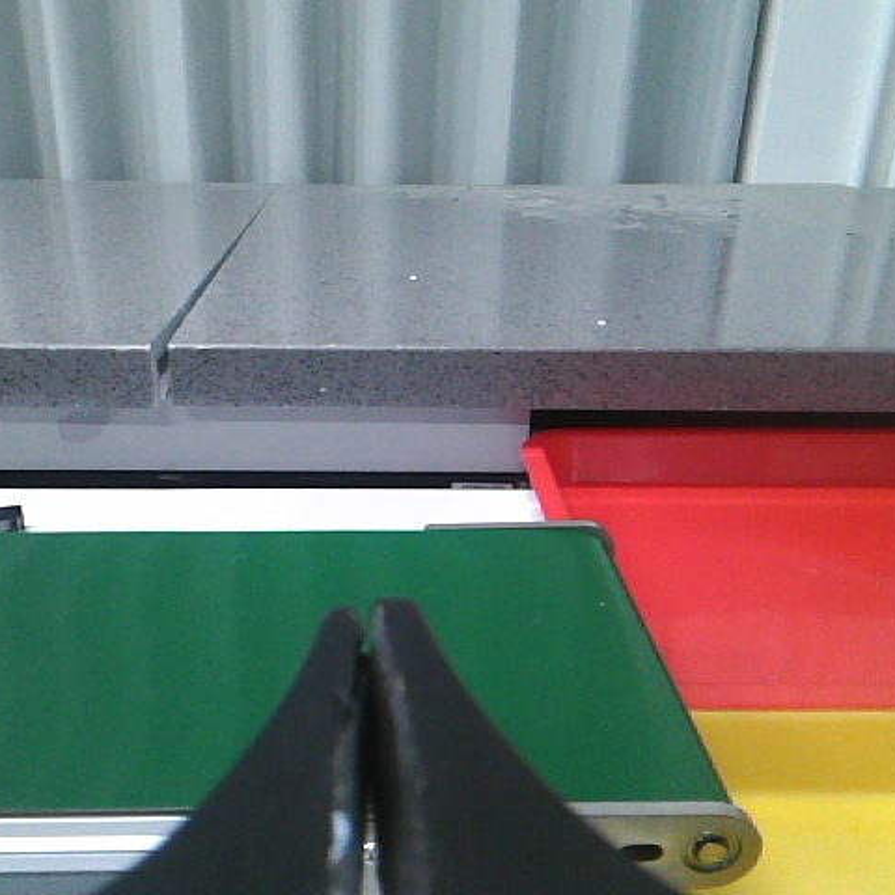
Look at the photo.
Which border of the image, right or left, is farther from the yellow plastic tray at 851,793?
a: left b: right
a
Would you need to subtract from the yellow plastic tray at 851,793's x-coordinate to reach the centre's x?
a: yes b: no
a
